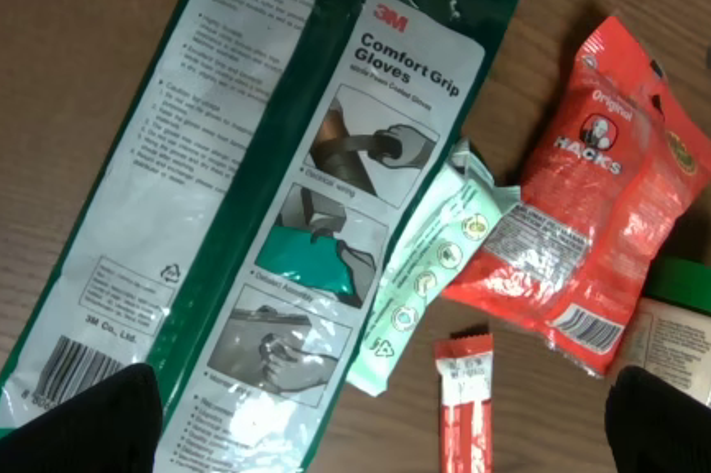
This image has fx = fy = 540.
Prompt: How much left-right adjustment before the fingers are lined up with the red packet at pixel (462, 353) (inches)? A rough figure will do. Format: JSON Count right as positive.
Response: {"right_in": 2}

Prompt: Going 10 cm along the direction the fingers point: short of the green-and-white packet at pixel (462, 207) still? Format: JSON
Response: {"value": true}

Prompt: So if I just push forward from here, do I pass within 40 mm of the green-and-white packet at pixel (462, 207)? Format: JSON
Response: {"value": false}

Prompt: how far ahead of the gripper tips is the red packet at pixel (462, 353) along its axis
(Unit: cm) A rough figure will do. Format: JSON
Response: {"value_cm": 15}

